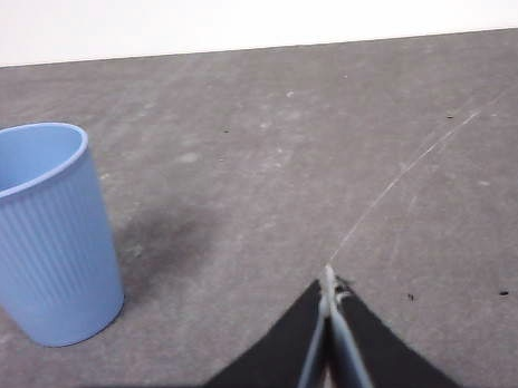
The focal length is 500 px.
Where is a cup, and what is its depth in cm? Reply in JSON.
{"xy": [38, 249], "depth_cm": 22.1}
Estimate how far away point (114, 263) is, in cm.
28.4
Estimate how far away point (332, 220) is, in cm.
36.0
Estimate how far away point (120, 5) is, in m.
0.70
